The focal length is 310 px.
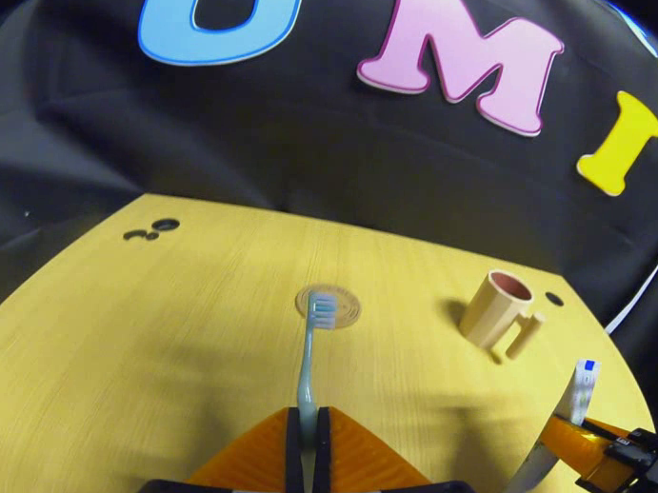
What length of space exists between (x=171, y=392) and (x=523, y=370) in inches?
18.33

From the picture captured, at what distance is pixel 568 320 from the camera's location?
52.1cm

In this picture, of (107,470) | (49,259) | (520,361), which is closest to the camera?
(107,470)

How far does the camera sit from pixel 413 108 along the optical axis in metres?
0.458

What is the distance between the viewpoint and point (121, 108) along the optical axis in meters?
0.421

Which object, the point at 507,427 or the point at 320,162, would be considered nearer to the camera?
the point at 507,427

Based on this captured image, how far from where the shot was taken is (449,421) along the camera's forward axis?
0.262 m

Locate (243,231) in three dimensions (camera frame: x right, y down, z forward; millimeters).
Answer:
(-157, -33, 547)

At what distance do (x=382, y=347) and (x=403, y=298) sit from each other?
12.8 centimetres

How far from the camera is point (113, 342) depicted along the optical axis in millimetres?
259

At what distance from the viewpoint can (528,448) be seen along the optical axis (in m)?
0.224

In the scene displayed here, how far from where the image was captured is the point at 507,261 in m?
0.659

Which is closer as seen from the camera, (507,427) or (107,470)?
(107,470)

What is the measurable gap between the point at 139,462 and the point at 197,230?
1.447 feet

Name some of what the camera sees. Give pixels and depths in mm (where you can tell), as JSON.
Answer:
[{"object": "wooden desktop", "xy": [131, 378], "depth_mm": 227}, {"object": "pale blue toothbrush", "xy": [307, 390], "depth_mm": 135}, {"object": "cup", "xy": [500, 307], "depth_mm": 350}, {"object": "tube", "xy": [581, 395]}]

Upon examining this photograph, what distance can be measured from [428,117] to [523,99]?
0.204m

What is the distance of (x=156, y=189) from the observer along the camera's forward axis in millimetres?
567

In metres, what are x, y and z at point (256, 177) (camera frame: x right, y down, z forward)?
(-0.136, -0.153, 0.561)
